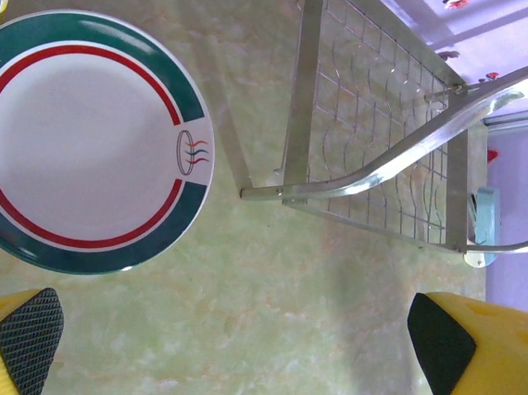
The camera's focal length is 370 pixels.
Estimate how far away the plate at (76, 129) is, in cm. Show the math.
Actual size ≈ 19.3 cm
Edges: (76, 11), (76, 273)
Size in the image = 273 - 11 = 262 px
Depth = focal length · actual size / size in the image = 370 · 19.3 / 262 = 27.3 cm
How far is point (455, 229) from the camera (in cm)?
55.6
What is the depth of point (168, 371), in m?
0.315
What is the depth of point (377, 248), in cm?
52.2
